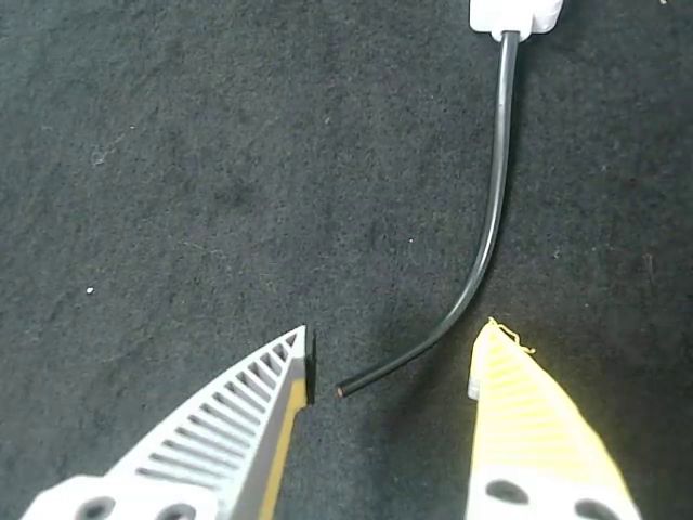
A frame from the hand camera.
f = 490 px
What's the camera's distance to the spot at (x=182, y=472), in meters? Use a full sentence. From the lens, the spot at (x=182, y=472) is about 0.081 meters away.
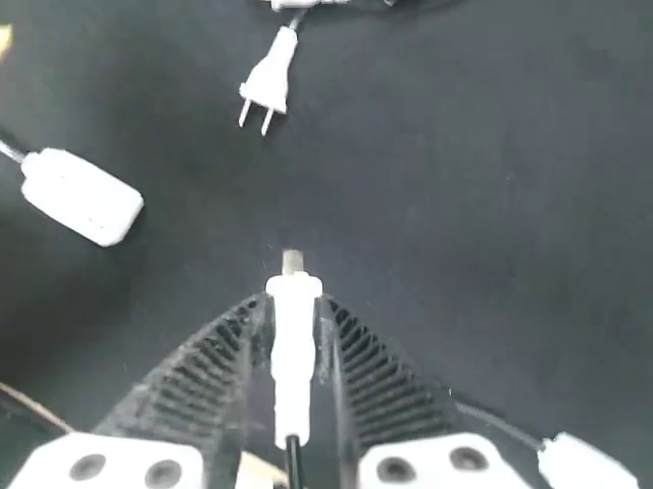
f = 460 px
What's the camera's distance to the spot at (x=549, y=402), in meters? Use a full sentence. From the lens, the spot at (x=549, y=402) is about 0.278 meters away.
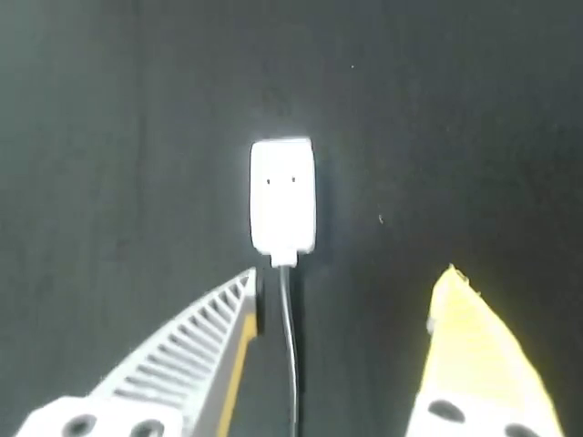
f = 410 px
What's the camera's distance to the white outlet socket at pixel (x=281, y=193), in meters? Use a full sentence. From the lens, the white outlet socket at pixel (x=281, y=193) is about 0.188 meters away.
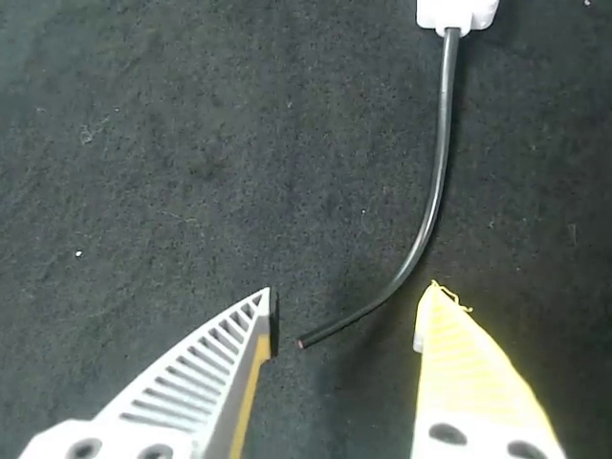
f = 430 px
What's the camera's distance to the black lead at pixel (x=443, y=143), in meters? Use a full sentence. From the lens, the black lead at pixel (x=443, y=143) is about 0.153 meters away.
